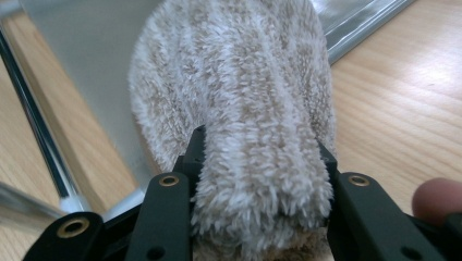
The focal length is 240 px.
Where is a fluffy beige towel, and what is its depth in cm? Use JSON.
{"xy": [240, 82], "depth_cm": 8.8}
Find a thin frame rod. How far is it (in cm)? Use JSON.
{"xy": [33, 125], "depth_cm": 15.3}
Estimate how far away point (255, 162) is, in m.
0.072
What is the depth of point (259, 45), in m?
0.096
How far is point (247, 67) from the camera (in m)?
0.091
